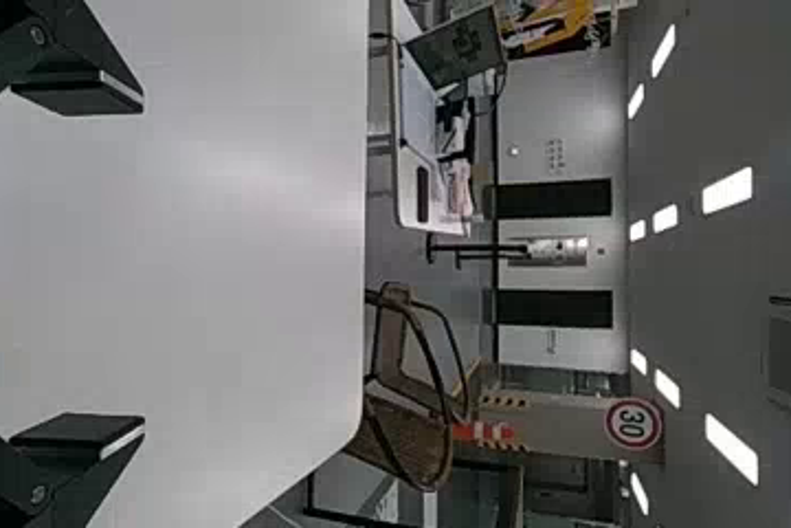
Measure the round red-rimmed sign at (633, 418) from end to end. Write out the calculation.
Actual size ≈ 44.8 cm
Edges: (633, 399), (633, 449)
Apparent size = 449 - 399 = 50 px
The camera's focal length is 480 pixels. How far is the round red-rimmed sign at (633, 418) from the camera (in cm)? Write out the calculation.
Distance from the camera = focal length * actual size / apparent size = 480 * 44.8 / 50 = 430.1 cm
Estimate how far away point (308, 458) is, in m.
0.486
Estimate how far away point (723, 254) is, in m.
4.584
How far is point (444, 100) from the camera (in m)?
1.536
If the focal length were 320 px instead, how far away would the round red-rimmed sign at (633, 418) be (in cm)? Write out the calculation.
Distance from the camera = focal length * actual size / apparent size = 320 * 44.8 / 50 = 286.7 cm
